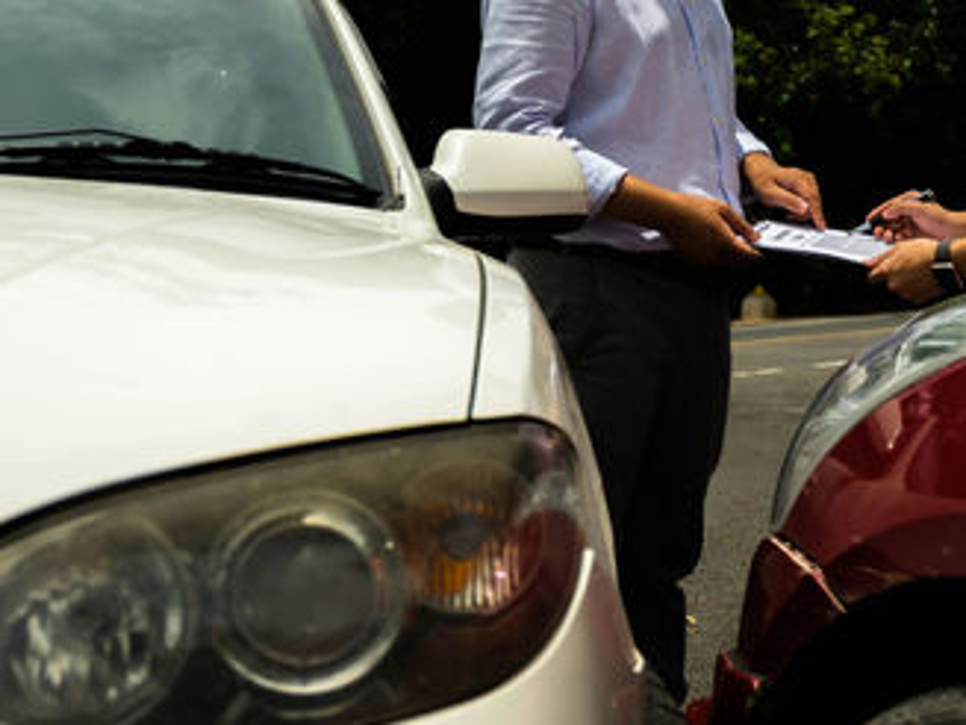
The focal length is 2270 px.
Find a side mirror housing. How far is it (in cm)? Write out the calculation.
Pixel: (505, 187)
Edges: (422, 178), (587, 193)
Apparent size = √((587 − 422)² + (193 − 178)²) = 166 px
Physical size ≈ 24.0 cm
Distance from the camera = focal length × physical size / apparent size = 2270 × 24.0 / 166 = 328.2 cm
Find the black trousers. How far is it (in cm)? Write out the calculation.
Pixel: (646, 411)
Edges: (622, 257), (681, 699)
Apparent size = √((681 − 622)² + (699 − 257)²) = 446 px
Physical size ≈ 75.8 cm
Distance from the camera = focal length × physical size / apparent size = 2270 × 75.8 / 446 = 385.8 cm
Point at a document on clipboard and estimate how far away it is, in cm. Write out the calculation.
Pixel: (817, 243)
Edges: (758, 231), (885, 249)
Apparent size = √((885 − 758)² + (249 − 231)²) = 128 px
Physical size ≈ 21.4 cm
Distance from the camera = focal length × physical size / apparent size = 2270 × 21.4 / 128 = 379.5 cm
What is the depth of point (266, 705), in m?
2.29
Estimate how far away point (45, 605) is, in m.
2.27
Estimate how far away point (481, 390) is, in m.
2.43
